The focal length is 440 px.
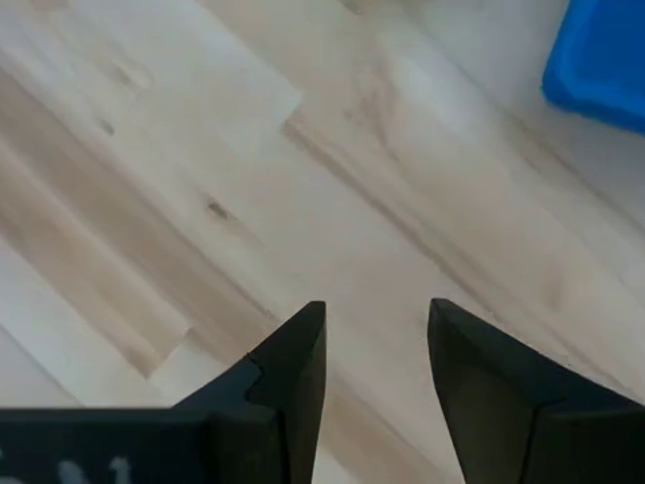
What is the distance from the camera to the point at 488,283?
0.21 meters

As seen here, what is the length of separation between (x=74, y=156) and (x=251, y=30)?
124 millimetres

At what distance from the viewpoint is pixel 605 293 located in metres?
0.20

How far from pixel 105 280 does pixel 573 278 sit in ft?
0.82

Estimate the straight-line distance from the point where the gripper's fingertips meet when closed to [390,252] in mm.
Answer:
115

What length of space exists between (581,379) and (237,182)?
197 mm

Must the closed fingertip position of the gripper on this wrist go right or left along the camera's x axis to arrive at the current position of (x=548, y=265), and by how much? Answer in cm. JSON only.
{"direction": "right", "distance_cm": 9.5}

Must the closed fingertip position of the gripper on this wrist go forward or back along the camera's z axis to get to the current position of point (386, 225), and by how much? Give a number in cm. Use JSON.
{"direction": "forward", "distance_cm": 11.1}

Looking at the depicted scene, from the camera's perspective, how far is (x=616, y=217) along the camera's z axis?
19.7 cm

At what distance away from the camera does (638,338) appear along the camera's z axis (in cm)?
19.9

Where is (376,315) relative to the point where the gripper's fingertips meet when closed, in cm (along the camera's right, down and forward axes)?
(1.4, 1.9, 11.6)

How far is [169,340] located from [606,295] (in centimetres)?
22.9

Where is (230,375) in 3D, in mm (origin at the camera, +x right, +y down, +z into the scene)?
(-14, 21, 67)

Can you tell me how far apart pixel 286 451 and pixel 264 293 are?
176mm

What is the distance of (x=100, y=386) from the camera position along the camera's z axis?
262 mm

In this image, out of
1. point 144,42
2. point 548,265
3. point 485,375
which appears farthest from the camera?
point 144,42

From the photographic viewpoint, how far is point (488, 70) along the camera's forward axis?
204mm

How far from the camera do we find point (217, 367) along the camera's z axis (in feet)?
0.81

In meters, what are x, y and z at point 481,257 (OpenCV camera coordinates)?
(0.078, 0.008, 0.211)

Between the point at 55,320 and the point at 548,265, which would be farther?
the point at 55,320

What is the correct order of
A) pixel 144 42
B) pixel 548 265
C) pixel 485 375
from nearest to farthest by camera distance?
pixel 485 375 < pixel 548 265 < pixel 144 42

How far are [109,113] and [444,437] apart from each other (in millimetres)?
252

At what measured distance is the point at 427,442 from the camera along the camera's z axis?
0.22 metres

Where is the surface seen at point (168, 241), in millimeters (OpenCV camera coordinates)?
(-85, 0, 245)

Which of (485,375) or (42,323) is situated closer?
(485,375)

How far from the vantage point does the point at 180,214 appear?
0.24m

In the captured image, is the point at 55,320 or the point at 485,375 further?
the point at 55,320
